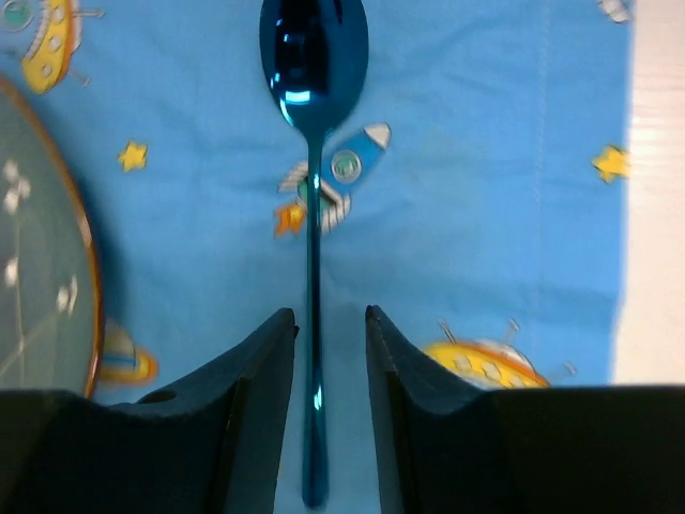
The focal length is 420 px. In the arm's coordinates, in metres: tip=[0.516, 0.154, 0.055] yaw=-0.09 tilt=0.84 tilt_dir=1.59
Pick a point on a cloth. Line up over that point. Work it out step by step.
Cloth: pixel (484, 222)
Where the gripper would land: (338, 305)
Offset right in the image ≈ 0.057 m
Offset up in the image ≈ 0.032 m
Image right, in the arm's axes = (cos(yaw), sin(yaw)) = (cos(-0.09), sin(-0.09)) = (0.996, -0.090)
Image up, in the arm's axes = (-sin(yaw), cos(yaw)) = (0.090, 0.996)
Move = offset right × image right + offset up × image up = 0.057 × (0.996, -0.090) + 0.032 × (0.090, 0.996) = (0.060, 0.027) m
New position = tip + move = (0.516, 0.154) + (0.060, 0.027) = (0.576, 0.181) m
Distance to move = √(0.060² + 0.027²) = 0.066 m
Lined up to begin with (within 0.02 m)? 0.066 ≥ 0.02, so no
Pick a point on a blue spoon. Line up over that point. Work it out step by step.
Blue spoon: pixel (313, 40)
Where the gripper would land: (338, 305)
Offset right in the image ≈ -0.006 m
Offset up in the image ≈ 0.098 m
Image right, in the arm's axes = (cos(yaw), sin(yaw)) = (cos(-0.09), sin(-0.09)) = (0.996, -0.090)
Image up, in the arm's axes = (-sin(yaw), cos(yaw)) = (0.090, 0.996)
Move = offset right × image right + offset up × image up = -0.006 × (0.996, -0.090) + 0.098 × (0.090, 0.996) = (0.003, 0.098) m
New position = tip + move = (0.516, 0.154) + (0.003, 0.098) = (0.519, 0.252) m
Distance to move = √(0.003² + 0.098²) = 0.098 m
Lined up to begin with (within 0.02 m)? 0.098 ≥ 0.02, so no
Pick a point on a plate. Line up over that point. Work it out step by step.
Plate: pixel (50, 299)
Where the gripper would land: (338, 305)
Offset right in the image ≈ -0.115 m
Offset up in the image ≈ 0.004 m
Image right, in the arm's axes = (cos(yaw), sin(yaw)) = (cos(-0.09), sin(-0.09)) = (0.996, -0.090)
Image up, in the arm's axes = (-sin(yaw), cos(yaw)) = (0.090, 0.996)
Move = offset right × image right + offset up × image up = -0.115 × (0.996, -0.090) + 0.004 × (0.090, 0.996) = (-0.114, 0.014) m
New position = tip + move = (0.516, 0.154) + (-0.114, 0.014) = (0.402, 0.168) m
Distance to move = √((-0.114)² + 0.014²) = 0.115 m
Lined up to begin with (within 0.02 m)? 0.115 ≥ 0.02, so no
